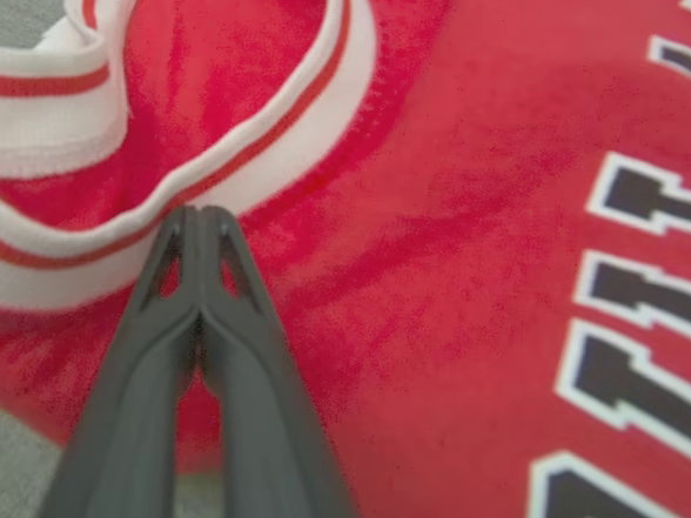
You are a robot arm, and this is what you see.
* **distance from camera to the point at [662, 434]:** 100 millimetres
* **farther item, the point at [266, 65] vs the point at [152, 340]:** the point at [266, 65]
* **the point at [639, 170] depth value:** 116 millimetres
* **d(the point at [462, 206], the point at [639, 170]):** 31 millimetres
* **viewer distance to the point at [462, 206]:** 117 millimetres
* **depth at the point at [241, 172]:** 113 millimetres
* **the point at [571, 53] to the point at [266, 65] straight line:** 62 millimetres
